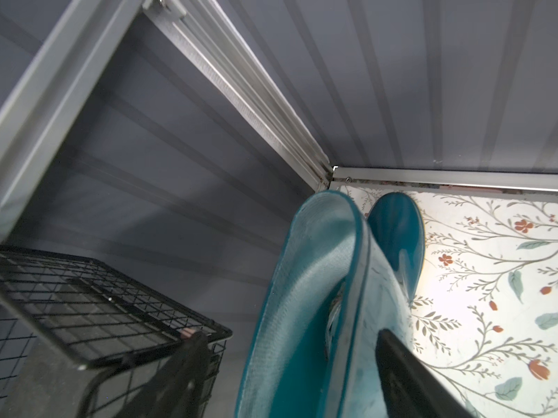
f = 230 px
Checking pixel (x=540, y=340) against pixel (x=513, y=55), the farther from the camera turns out to be pixel (x=540, y=340).
Checking pixel (x=455, y=320) against pixel (x=521, y=125), the farther from the camera turns out to be pixel (x=455, y=320).
Checking pixel (x=444, y=192) against pixel (x=494, y=403), the farther from the camera turns out to be pixel (x=444, y=192).
Measured from the camera, pixel (x=520, y=315) is 25 centimetres away.
Measured in 3D, the distance from pixel (x=494, y=403) to pixel (x=513, y=55) is 32 centimetres.
The estimated distance from pixel (x=455, y=320) to pixel (x=521, y=125) is 22 centimetres.
The distance separating pixel (x=444, y=192) and pixel (x=540, y=340) is roughly 18 centimetres.
